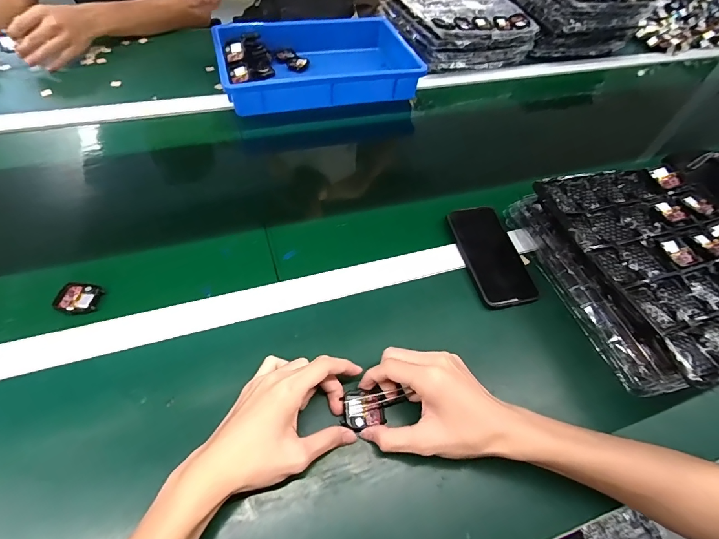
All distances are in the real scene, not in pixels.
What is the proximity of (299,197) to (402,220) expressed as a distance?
934mm

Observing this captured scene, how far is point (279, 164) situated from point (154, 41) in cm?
56.4

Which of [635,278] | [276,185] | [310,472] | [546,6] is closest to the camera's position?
[310,472]

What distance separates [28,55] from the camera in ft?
2.225

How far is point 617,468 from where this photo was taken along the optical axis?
321mm

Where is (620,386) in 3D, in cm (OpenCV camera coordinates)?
(30.1, 13.6, 42.6)

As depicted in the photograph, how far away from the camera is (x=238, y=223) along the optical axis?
1492mm

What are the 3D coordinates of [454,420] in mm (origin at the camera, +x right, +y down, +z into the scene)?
(86, 136, 333)

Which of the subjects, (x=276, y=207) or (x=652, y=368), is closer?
(x=652, y=368)

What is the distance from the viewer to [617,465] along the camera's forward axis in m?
0.321

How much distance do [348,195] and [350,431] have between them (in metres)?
1.152

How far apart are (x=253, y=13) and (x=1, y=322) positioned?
74.0cm

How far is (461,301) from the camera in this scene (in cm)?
46.7

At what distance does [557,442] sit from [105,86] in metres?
0.913

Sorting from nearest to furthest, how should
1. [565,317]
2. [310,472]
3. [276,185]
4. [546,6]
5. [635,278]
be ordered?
[310,472]
[635,278]
[565,317]
[546,6]
[276,185]

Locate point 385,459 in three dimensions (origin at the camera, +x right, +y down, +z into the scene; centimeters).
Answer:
(2.6, 18.8, 36.5)

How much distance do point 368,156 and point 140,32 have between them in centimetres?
72.4

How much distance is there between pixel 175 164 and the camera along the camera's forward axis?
1.228 meters

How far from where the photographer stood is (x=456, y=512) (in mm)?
346

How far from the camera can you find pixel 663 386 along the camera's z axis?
0.382 metres

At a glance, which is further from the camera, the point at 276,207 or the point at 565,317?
the point at 276,207

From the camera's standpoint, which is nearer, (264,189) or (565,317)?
(565,317)

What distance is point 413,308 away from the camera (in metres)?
0.475
